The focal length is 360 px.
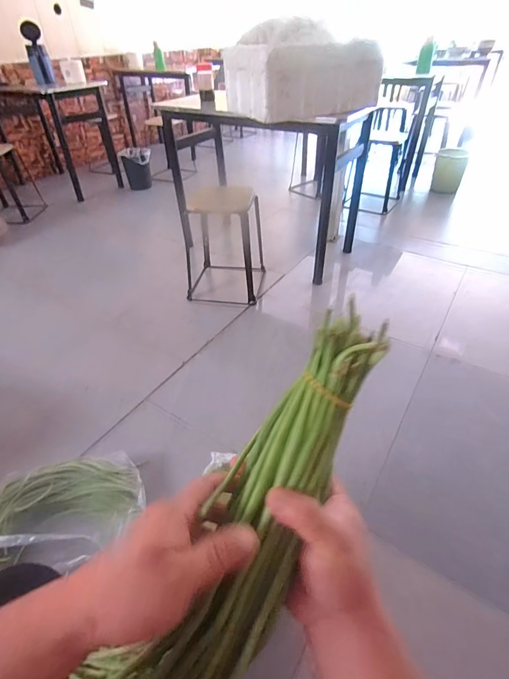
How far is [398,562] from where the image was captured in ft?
2.807

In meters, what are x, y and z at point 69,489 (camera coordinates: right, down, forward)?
(-0.483, 0.393, 0.938)

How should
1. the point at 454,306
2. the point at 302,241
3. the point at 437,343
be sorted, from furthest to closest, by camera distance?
the point at 302,241
the point at 454,306
the point at 437,343

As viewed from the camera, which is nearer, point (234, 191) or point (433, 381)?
point (433, 381)

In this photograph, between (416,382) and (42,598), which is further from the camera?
(416,382)

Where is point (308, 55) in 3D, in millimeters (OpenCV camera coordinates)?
(178, -942, 1188)

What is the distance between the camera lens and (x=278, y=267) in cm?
197.7

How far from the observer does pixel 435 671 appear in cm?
74.0

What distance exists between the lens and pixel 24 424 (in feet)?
4.245

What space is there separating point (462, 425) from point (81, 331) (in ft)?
4.801

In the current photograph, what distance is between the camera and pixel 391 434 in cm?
113.4

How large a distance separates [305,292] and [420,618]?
4.512ft

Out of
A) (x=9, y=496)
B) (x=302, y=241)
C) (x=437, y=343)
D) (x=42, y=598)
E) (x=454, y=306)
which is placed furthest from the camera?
(x=302, y=241)

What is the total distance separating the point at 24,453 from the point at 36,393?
219mm

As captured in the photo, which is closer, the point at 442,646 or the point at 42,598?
the point at 42,598

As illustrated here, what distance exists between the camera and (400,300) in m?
1.931

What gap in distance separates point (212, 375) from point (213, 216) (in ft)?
4.369

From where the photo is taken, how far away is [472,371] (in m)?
1.284

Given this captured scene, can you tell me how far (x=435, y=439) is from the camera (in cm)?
113.2

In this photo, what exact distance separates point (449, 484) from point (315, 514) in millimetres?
994

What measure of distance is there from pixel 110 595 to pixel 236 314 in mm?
1373

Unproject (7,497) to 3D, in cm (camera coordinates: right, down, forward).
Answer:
(-61.7, 39.5, 89.6)

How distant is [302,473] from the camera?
282 millimetres
